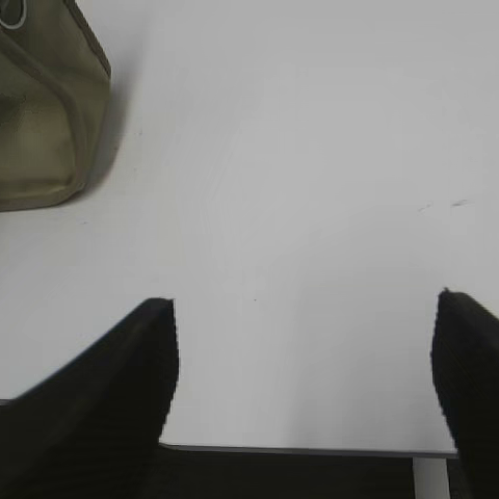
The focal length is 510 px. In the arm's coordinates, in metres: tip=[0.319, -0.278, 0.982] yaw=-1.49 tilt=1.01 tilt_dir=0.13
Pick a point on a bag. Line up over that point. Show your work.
Bag: at (29, 114)
Going straight down, the gripper lands at: (329, 477)
Error right in the picture ≈ -0.210 m
Error up in the picture ≈ 0.239 m
Picture right, in the arm's axes = (cos(yaw), sin(yaw)) = (cos(-1.49), sin(-1.49)) = (0.081, -0.997)
Picture up, in the arm's axes = (-sin(yaw), cos(yaw)) = (0.997, 0.081)
Move = error right · picture right + error up · picture up = -0.210 · (0.081, -0.997) + 0.239 · (0.997, 0.081) = (0.221, 0.229) m
New position = tip + move = (0.319, -0.278) + (0.221, 0.229) = (0.540, -0.049) m
Length of the move = √(0.221² + 0.229²) = 0.318 m
Lined up to begin with (within 0.02 m)? 0.318 ≥ 0.02, so no
